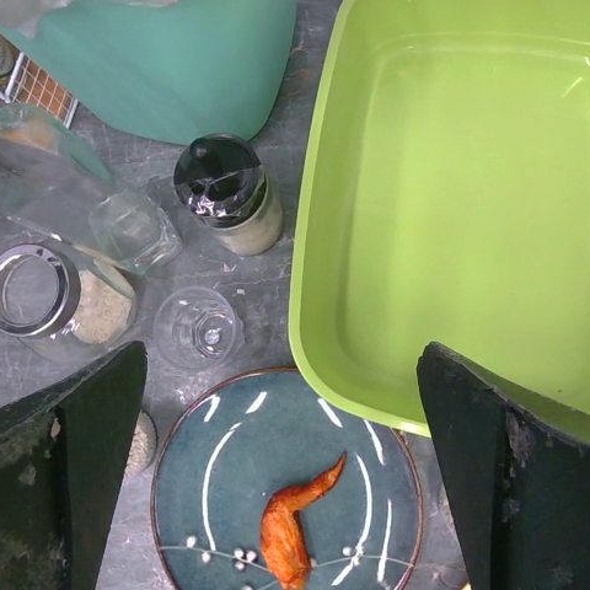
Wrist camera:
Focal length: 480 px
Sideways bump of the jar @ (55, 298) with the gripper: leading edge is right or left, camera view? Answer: left
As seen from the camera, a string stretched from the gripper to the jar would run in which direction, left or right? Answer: left
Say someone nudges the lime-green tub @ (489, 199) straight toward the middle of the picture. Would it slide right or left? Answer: left
